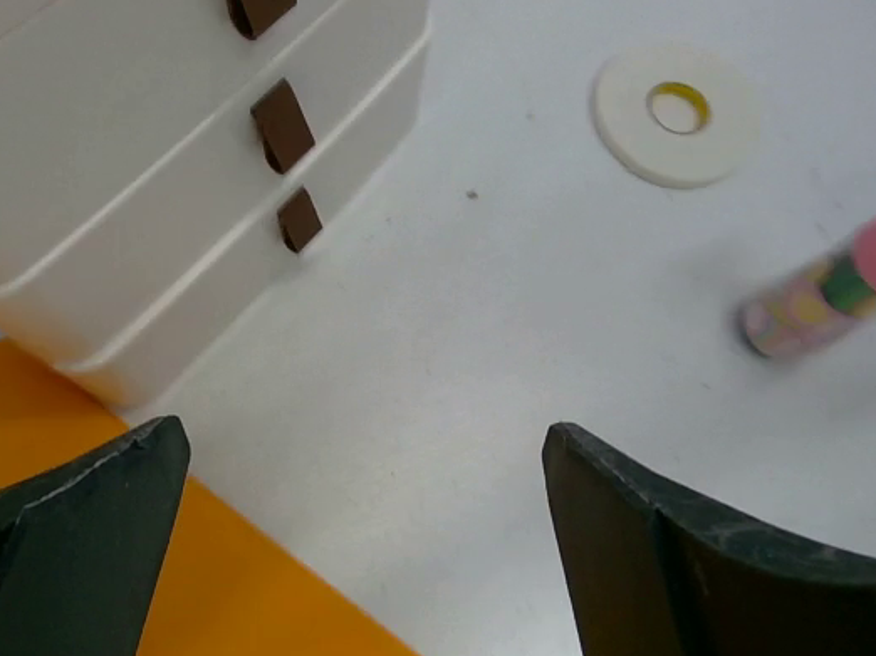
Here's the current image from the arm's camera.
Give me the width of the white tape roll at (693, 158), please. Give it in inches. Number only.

4.5

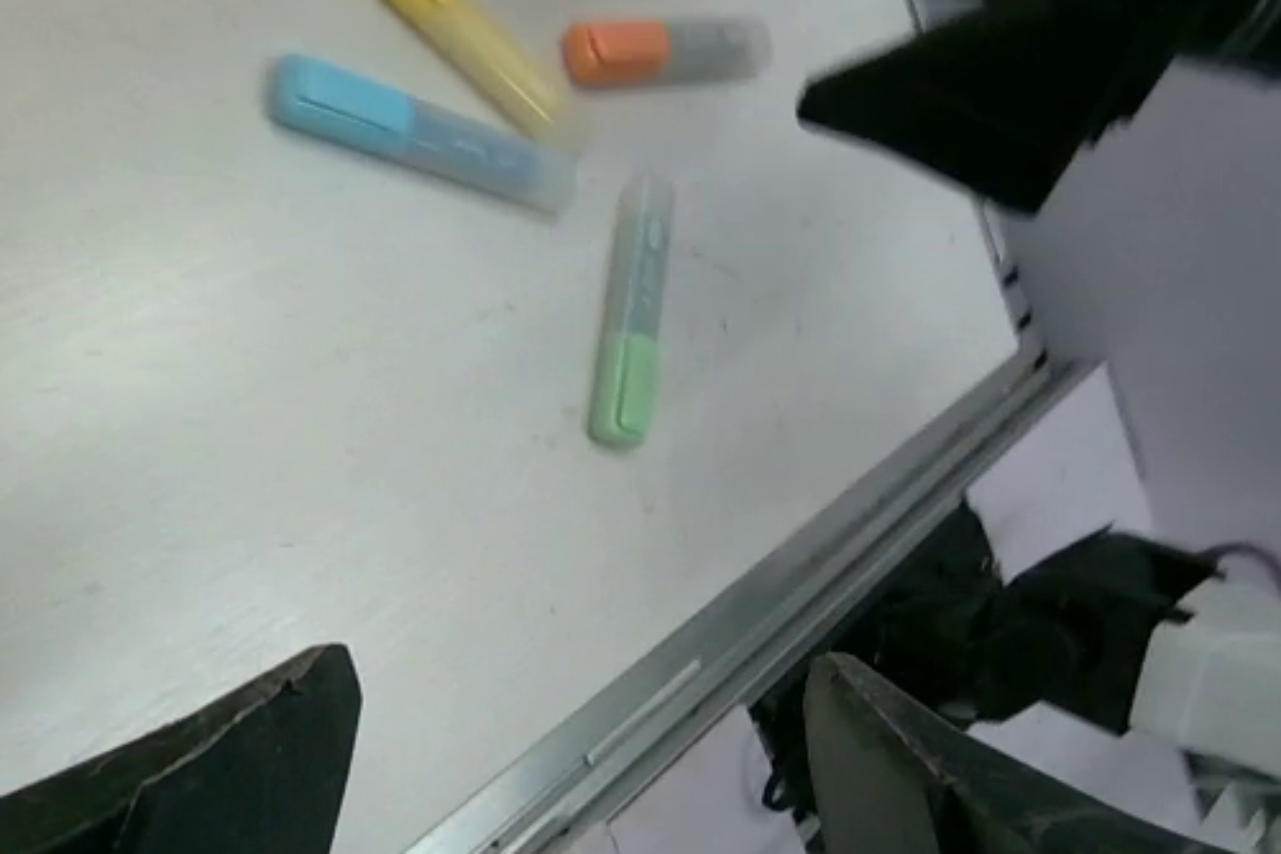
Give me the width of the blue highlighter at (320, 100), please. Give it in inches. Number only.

0.9

